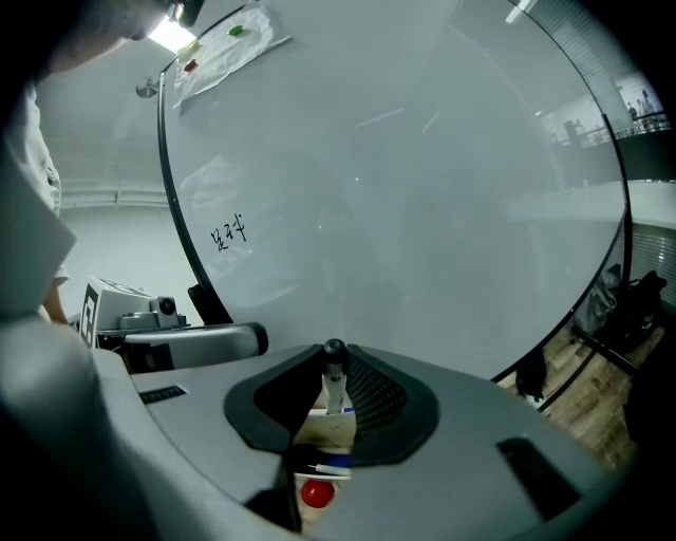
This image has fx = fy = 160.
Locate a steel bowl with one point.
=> steel bowl not found
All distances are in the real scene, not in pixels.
Distance of point (474, 260) relative to point (296, 189)? A rough figure will do. Don't use digits.
=> one hundred eighty-one millimetres
Where in the image can you see the whiteboard?
=> (424, 190)
